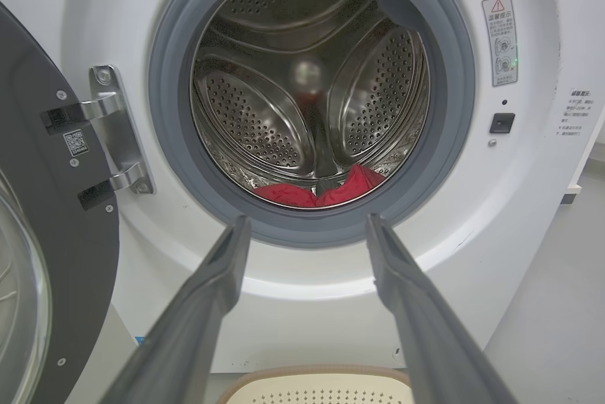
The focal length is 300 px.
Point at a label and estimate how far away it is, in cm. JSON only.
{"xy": [581, 103], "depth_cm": 29.0}
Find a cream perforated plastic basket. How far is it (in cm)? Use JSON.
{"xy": [301, 396], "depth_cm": 44.9}
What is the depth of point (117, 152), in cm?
32.6
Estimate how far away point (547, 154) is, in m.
0.319
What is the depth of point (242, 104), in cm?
68.4
